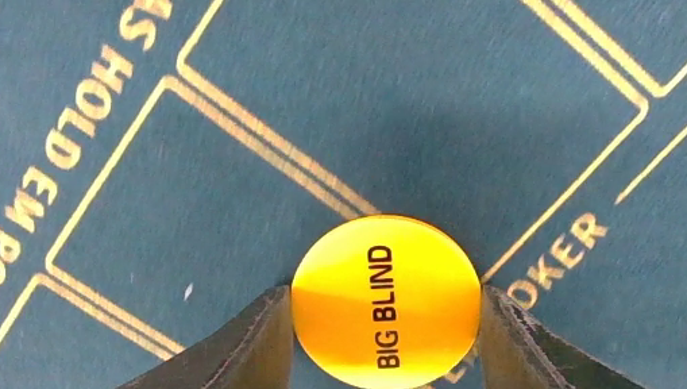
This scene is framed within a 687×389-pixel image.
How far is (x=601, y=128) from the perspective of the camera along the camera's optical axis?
13.0 centimetres

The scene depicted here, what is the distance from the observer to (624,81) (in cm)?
12.6

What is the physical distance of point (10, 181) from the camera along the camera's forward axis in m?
0.15

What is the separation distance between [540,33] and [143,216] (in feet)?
0.33

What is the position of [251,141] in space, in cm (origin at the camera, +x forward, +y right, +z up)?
(13.8, -2.1, 1.2)

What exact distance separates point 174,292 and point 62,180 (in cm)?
3.8

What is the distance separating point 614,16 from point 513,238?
5.4 centimetres

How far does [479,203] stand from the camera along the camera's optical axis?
13.8cm

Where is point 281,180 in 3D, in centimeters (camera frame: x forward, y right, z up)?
(14.1, -1.4, 0.3)

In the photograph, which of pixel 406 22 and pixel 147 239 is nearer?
pixel 406 22

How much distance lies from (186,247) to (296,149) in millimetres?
38

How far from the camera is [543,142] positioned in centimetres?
13.2

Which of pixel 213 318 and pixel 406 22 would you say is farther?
pixel 213 318

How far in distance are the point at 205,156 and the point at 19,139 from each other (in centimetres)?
4.4

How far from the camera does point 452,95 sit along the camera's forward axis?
0.430ft

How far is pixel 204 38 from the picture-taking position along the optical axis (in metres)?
0.13

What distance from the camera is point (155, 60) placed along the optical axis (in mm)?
135

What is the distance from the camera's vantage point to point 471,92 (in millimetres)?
130

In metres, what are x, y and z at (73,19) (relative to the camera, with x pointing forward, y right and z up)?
(0.134, -0.058, 0.038)

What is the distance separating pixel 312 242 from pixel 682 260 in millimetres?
91

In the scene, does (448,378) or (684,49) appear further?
(448,378)
